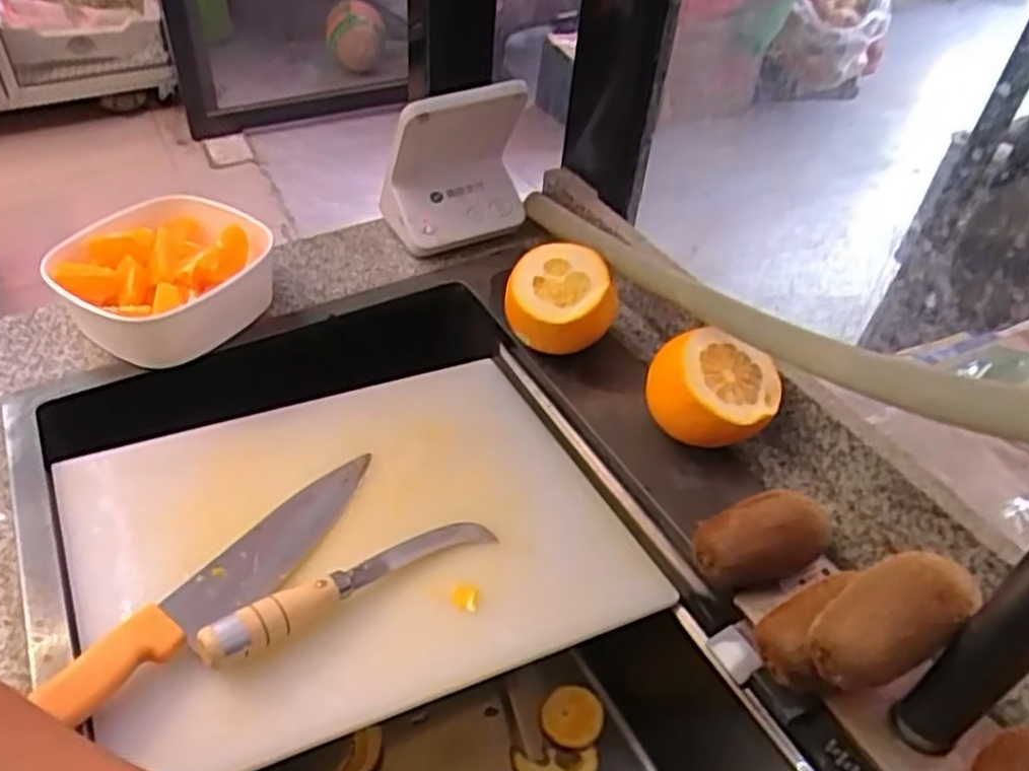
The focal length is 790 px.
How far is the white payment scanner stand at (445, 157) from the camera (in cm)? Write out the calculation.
Edges: (451, 92), (451, 250)
True span ≈ 14.0 cm
Apparent span = 250 - 92 = 158 px
Depth = focal length · true span / apparent span = 790 · 14.0 / 158 = 70.0 cm
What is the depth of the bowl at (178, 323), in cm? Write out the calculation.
Edges: (39, 274), (272, 274)
True span ≈ 19.8 cm
Apparent span = 272 - 39 = 233 px
Depth = focal length · true span / apparent span = 790 · 19.8 / 233 = 67.1 cm
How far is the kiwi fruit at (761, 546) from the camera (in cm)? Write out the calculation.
Edges: (697, 567), (826, 511)
True span ≈ 8.2 cm
Apparent span = √((826 - 697)² + (567 - 511)²) = 141 px
Depth = focal length · true span / apparent span = 790 · 8.2 / 141 = 45.9 cm
